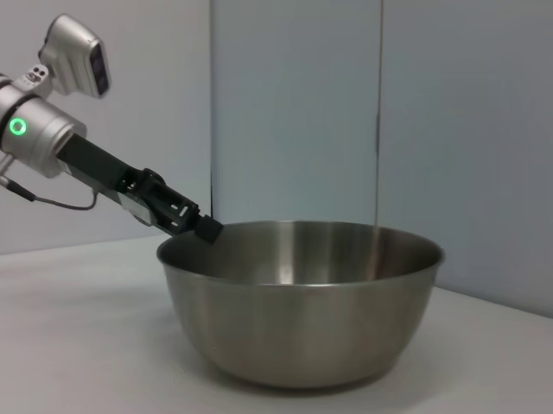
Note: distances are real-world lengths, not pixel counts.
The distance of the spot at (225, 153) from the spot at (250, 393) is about 61.4 centimeters.
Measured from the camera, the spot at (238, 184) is 91.7 centimeters away.
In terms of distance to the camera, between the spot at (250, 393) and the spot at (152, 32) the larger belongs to the spot at (152, 32).
